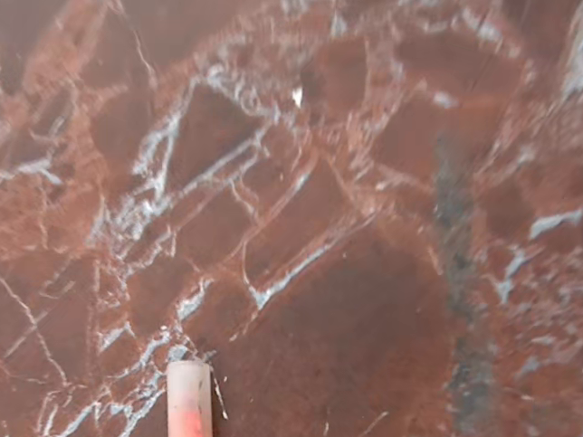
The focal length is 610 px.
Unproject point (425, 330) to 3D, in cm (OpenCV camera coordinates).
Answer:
(4.0, 3.4, 19.7)

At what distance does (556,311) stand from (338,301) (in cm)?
6.3

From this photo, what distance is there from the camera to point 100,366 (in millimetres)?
226

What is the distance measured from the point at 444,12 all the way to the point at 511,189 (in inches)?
2.69

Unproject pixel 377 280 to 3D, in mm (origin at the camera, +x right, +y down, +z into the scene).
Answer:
(27, 20, 208)

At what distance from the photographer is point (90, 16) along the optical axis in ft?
0.991

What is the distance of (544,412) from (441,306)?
0.132 feet

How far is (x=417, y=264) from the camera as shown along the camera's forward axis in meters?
0.206

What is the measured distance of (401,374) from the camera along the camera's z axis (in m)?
0.194

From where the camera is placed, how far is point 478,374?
0.616ft

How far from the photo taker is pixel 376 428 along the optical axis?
18.9 centimetres

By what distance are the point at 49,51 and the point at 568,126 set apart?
22.9cm

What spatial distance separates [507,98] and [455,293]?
2.48 inches

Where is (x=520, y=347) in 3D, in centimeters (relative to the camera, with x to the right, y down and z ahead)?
(6.5, 3.7, 18.7)

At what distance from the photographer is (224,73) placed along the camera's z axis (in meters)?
0.262

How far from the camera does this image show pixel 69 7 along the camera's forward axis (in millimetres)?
310

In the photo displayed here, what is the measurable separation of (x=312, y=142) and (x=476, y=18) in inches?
2.57

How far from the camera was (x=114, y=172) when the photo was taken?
26.1 cm
